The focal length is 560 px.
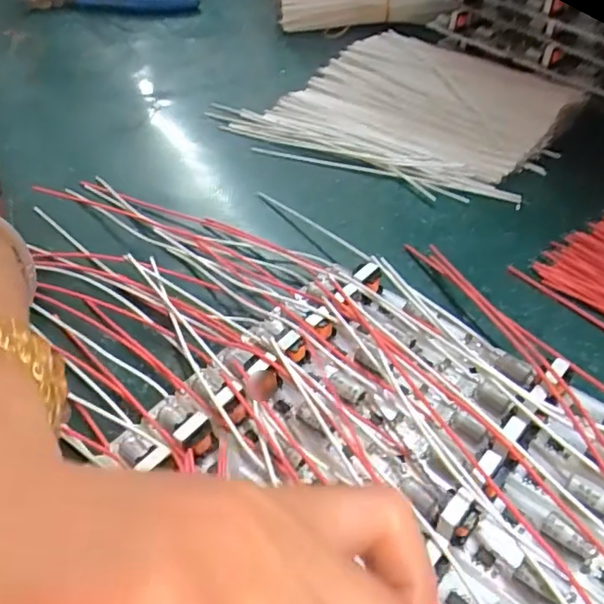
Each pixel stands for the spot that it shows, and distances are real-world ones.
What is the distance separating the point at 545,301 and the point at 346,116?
0.158 metres

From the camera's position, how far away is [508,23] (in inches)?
12.87

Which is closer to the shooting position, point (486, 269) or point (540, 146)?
point (486, 269)

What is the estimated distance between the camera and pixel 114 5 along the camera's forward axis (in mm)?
447

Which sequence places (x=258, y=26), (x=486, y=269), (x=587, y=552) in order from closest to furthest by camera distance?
(x=587, y=552) → (x=486, y=269) → (x=258, y=26)

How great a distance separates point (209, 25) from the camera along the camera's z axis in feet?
1.386

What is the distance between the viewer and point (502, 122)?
28.7cm

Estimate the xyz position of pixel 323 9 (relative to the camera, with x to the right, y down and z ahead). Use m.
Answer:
(0.014, -0.197, 0.376)

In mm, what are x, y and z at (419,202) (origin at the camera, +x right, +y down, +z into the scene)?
(56, -47, 264)

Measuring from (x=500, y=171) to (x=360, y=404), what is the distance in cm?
15.0

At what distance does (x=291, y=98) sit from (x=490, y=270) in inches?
6.50

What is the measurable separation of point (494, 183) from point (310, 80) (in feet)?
0.438

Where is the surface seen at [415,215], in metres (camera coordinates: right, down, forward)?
(0.053, -0.040, 0.261)

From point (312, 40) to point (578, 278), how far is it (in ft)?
0.845

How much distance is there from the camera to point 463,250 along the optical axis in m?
0.239

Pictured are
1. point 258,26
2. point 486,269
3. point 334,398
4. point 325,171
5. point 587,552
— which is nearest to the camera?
point 587,552

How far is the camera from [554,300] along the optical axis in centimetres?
21.8

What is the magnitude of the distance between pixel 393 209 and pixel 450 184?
3.1 cm

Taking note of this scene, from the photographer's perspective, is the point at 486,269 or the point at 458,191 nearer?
the point at 486,269

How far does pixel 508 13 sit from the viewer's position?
0.322m

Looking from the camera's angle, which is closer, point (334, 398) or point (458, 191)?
point (334, 398)

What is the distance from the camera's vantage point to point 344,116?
31.4cm

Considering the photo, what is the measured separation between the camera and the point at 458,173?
27.1cm
